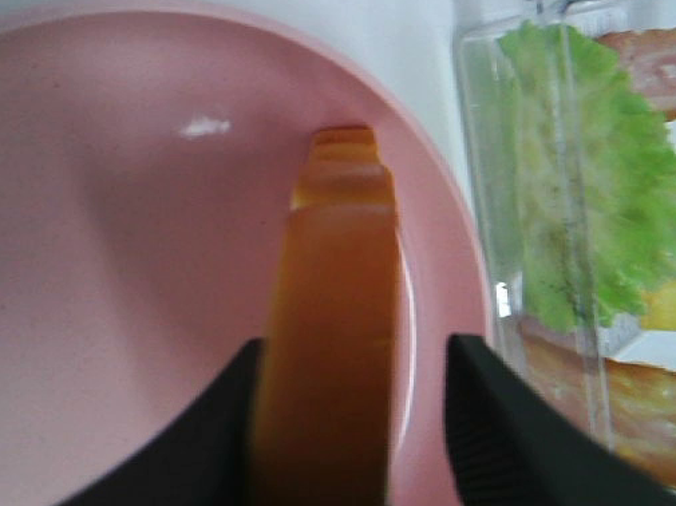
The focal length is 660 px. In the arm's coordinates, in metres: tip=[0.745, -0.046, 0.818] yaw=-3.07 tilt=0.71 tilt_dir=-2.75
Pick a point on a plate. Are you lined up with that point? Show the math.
Plate: at (123, 138)
Spot straight below the gripper: (173, 290)
Error right in the picture: about -0.011 m
Error up in the picture: about 0.041 m
Picture right, in the arm's axes = (cos(yaw), sin(yaw)) = (cos(-3.07), sin(-3.07)) = (-0.997, -0.072)
Picture up, in the arm's axes = (-sin(yaw), cos(yaw)) = (0.072, -0.997)
Move = error right * picture right + error up * picture up = -0.011 * (-0.997, -0.072) + 0.041 * (0.072, -0.997) = (0.014, -0.040) m
Goal = tip + move = (0.745, -0.046) + (0.014, -0.040) = (0.759, -0.086) m
Length of the move = sqrt(0.014^2 + (-0.040)^2) = 0.042 m
Lined up (within 0.02 m)? 0.042 >= 0.02, so no
